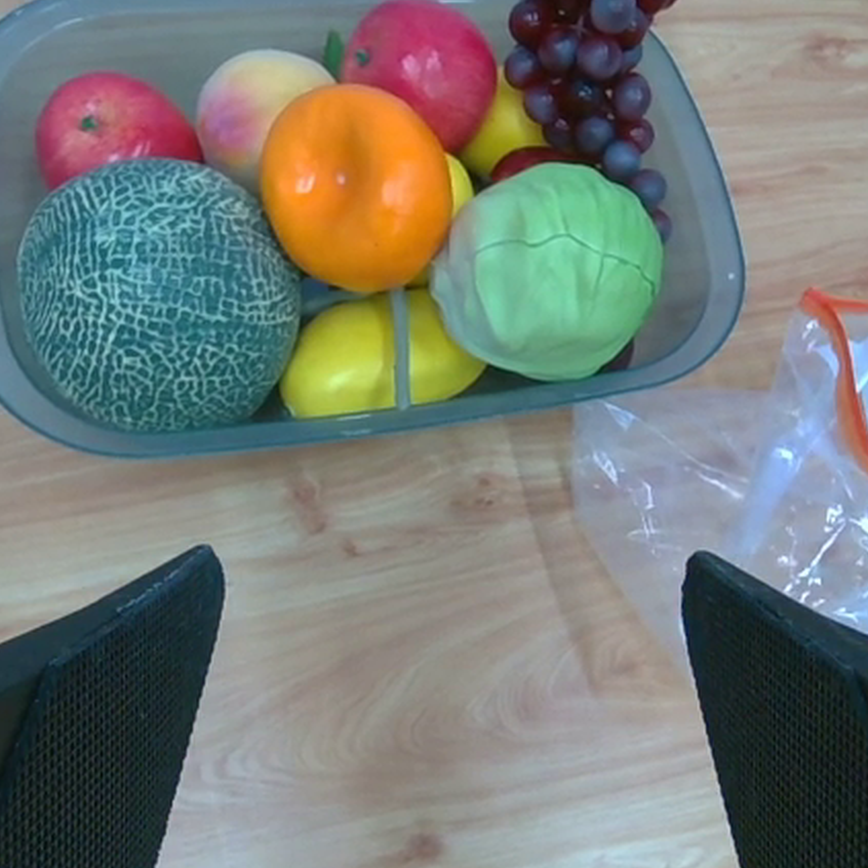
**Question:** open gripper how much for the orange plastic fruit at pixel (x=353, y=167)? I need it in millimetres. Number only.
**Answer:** 78

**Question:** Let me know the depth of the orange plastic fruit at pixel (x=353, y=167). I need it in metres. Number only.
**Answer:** 0.315

